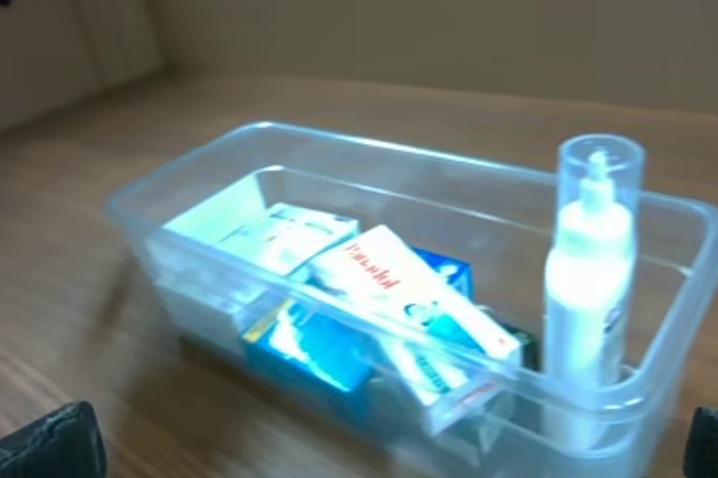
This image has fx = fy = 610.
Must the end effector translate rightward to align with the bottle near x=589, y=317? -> Yes
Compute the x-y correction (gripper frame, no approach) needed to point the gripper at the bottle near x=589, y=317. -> Right by 6.7 cm / down by 6.1 cm
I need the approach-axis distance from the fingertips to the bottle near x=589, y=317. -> About 12.1 cm
